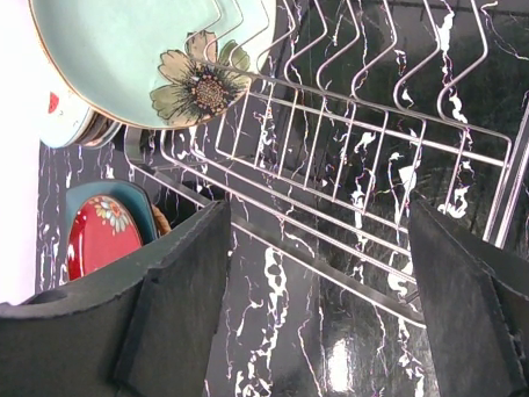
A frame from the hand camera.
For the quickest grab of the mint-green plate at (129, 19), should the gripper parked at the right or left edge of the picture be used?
left
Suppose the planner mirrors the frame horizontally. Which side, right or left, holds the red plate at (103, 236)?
right
